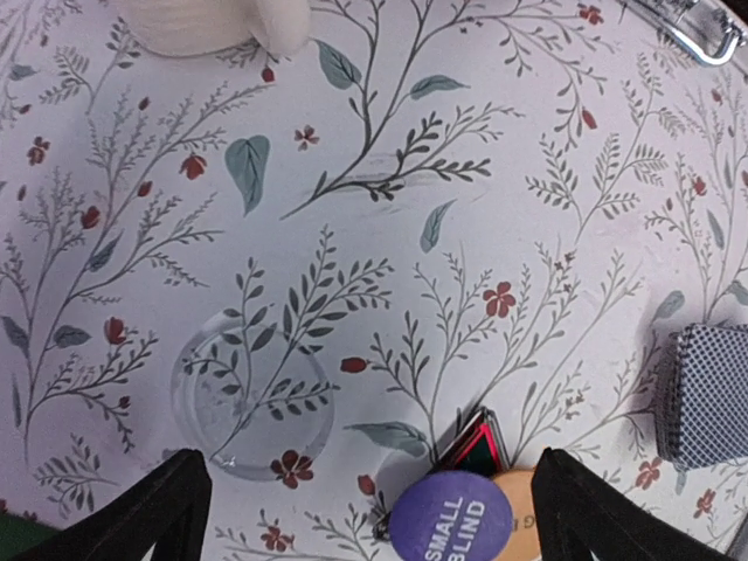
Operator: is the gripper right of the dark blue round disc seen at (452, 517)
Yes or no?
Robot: no
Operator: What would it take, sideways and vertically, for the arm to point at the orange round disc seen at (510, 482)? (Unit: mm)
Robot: right: 52 millimetres / down: 40 millimetres
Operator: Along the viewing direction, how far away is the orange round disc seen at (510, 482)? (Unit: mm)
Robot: 131 millimetres
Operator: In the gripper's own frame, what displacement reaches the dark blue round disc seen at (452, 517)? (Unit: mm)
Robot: right: 30 millimetres / down: 46 millimetres / forward: 13 millimetres
